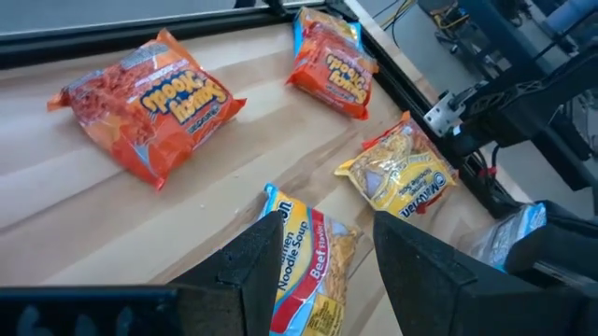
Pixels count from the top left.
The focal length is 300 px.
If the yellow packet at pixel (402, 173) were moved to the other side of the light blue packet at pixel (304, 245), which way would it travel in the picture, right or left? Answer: left
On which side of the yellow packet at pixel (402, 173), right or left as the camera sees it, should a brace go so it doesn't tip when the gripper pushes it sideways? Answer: right
